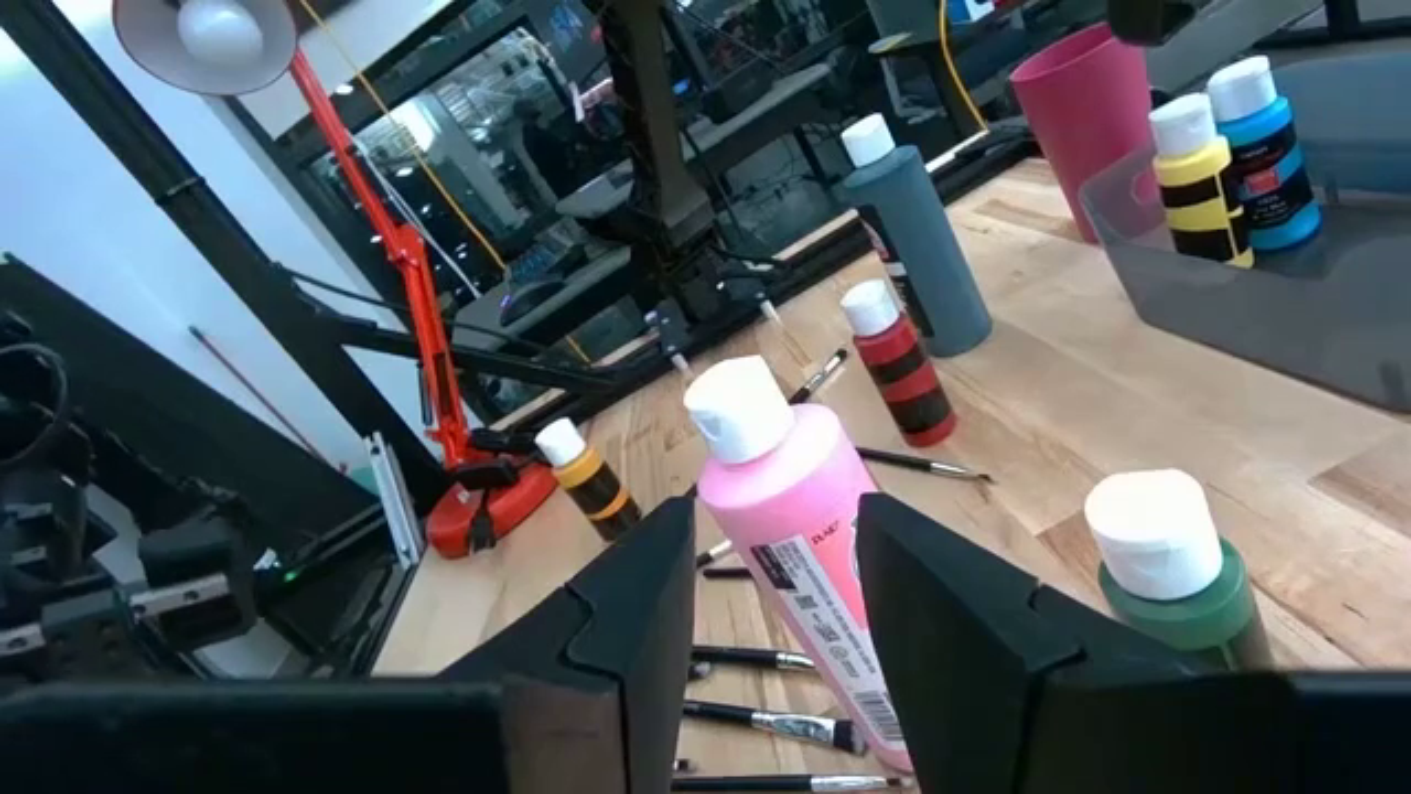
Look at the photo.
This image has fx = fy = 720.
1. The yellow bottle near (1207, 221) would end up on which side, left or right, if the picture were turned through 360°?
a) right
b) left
a
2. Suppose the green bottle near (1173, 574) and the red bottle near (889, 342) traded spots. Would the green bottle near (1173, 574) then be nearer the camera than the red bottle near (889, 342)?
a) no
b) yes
a
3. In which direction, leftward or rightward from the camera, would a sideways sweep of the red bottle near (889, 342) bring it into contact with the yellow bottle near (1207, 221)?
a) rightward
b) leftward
a
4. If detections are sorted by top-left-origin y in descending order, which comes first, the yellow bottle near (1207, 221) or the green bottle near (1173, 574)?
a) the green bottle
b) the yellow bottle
a
